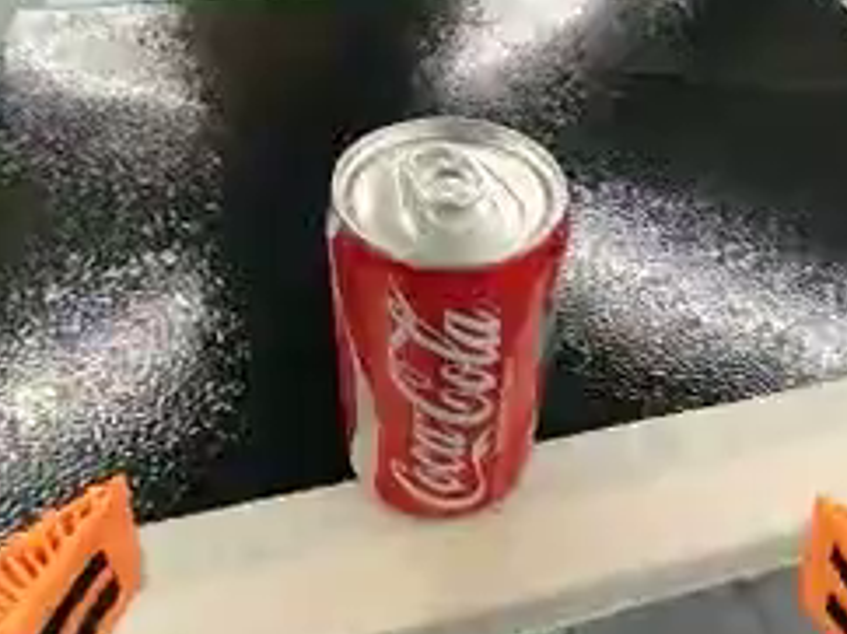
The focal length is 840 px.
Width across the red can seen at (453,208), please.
~5.2 cm
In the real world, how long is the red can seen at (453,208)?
~11.3 cm
